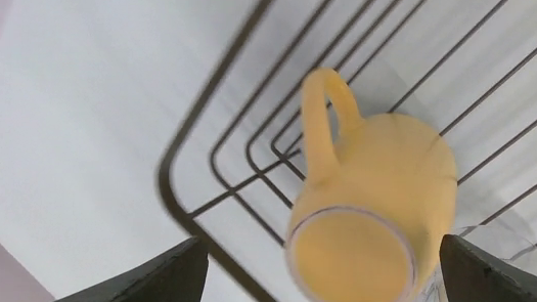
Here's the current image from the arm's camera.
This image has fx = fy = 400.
### If the two vertical halves of the frame changed places, would the pale yellow mug be found to the right of the centre line?
no

### Was the camera aimed too far left to have the pale yellow mug centred?
yes

